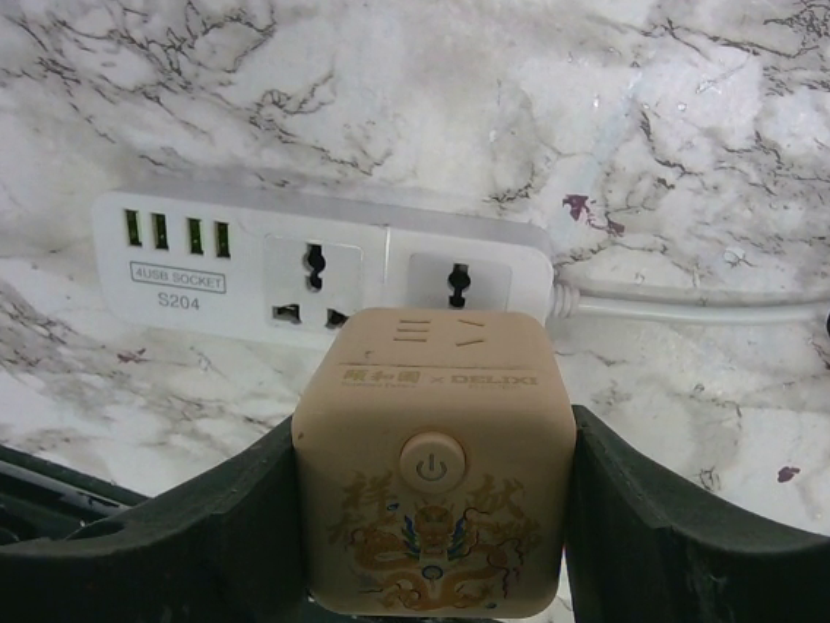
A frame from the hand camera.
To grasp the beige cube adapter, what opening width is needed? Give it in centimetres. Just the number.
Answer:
5.3
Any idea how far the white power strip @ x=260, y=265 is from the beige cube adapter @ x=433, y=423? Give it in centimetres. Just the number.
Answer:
11.7
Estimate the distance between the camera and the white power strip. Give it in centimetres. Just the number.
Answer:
19.5
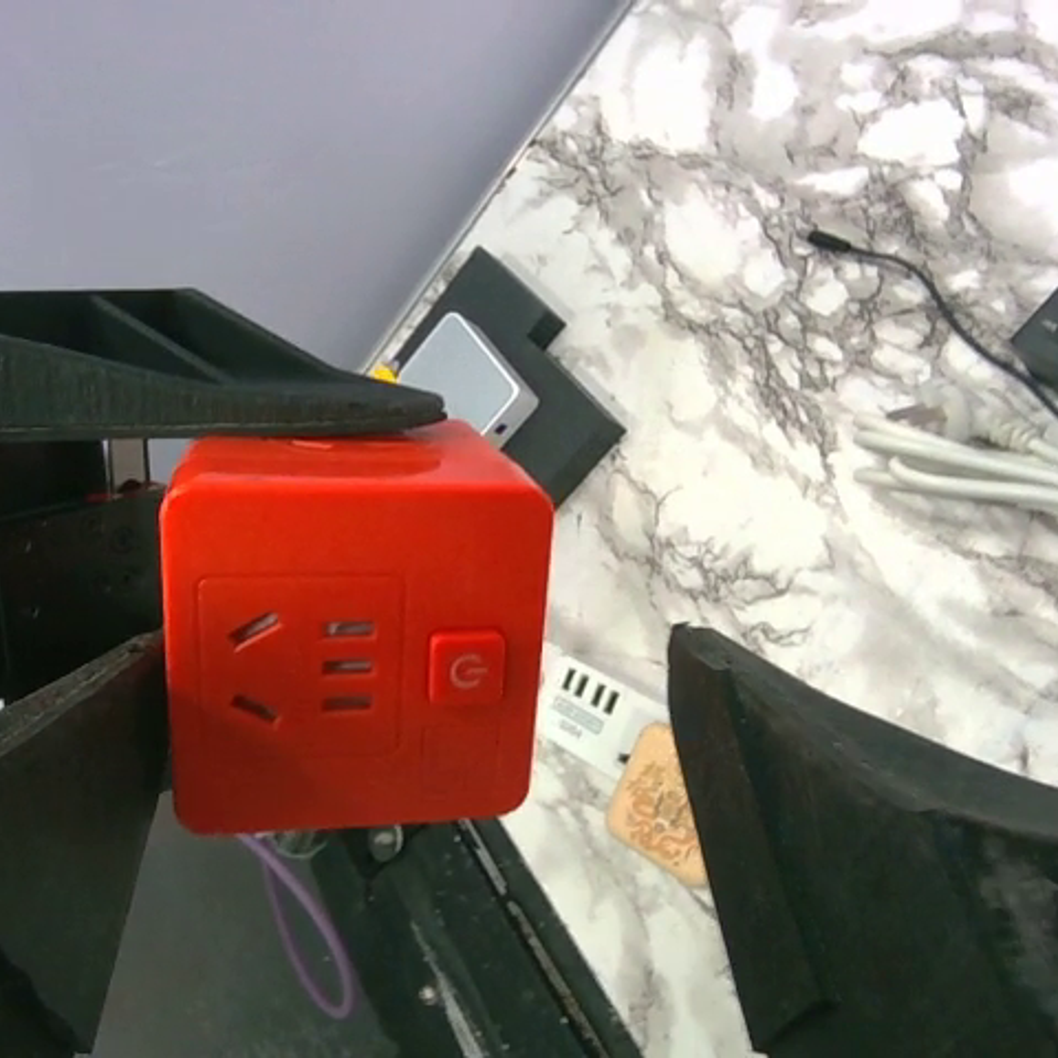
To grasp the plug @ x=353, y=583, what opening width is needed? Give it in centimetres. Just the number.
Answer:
5.6
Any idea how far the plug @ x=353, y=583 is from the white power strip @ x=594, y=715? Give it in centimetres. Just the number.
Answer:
37.9
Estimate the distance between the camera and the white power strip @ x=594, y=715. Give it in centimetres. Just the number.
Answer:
48.4
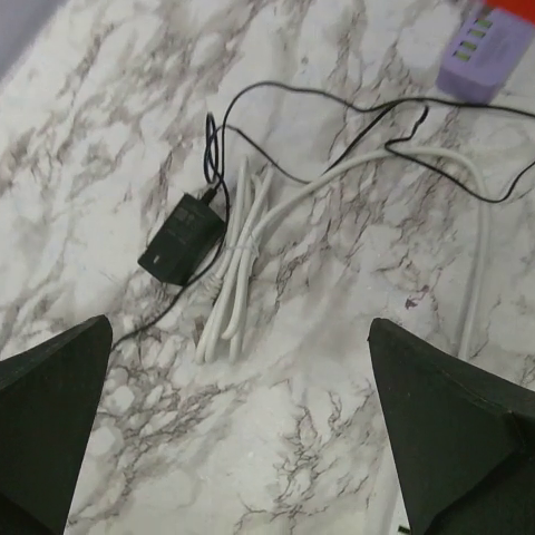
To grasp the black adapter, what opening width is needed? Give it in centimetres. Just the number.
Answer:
4.8
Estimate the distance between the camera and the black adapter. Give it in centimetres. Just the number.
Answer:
36.2
